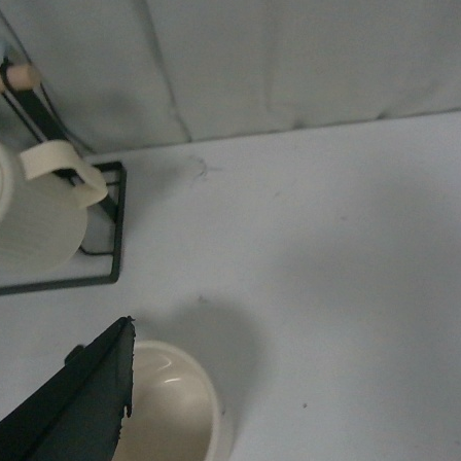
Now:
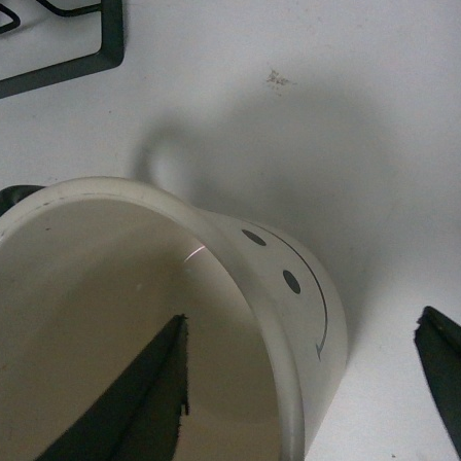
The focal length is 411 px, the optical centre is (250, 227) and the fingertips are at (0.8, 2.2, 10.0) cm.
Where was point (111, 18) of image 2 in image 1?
[117, 259]
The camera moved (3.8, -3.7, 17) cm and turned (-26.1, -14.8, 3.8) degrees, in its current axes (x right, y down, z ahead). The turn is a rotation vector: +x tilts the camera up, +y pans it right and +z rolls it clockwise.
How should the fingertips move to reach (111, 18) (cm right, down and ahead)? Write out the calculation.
Same point in image 1: (117, 259)
Lens distortion: small
With the camera's turn undone = (117, 259) rotated by (26.1, 14.8, -3.8) degrees = (220, 72)
Shift in x = 220 - 111 = 109 px
Pixels from centre = 220 - 250 = -30 px
Depth = (focal length · move right - pixels from centre · move ahead) / shift = (411 · 3.8 - (-30) · 17) / 109 = (1561.8 - (-510)) / 109 = 2071.8 / 109 = 19.0 cm
Right of the camera ≈ -6.5 cm
Down from the camera ≈ -9.8 cm
From the fingertips = (right, down, depth) - fingertips = (-6.5, -9.8, 19.0) - (0.8, 2.2, 10.0) = (-7.3, -12.0, 9.0) cm
If I closed now, would that point be between the fingertips? no
